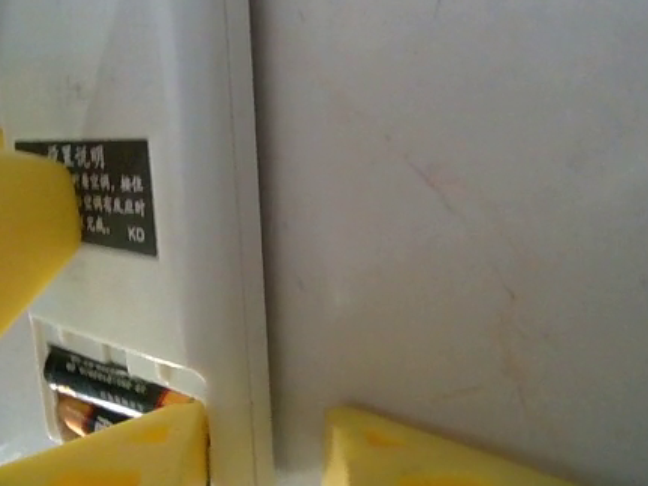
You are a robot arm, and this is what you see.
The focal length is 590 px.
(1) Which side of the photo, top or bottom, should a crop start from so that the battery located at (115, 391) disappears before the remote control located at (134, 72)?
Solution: bottom
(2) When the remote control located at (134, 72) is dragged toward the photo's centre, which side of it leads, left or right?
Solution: right
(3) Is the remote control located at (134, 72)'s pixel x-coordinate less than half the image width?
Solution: yes
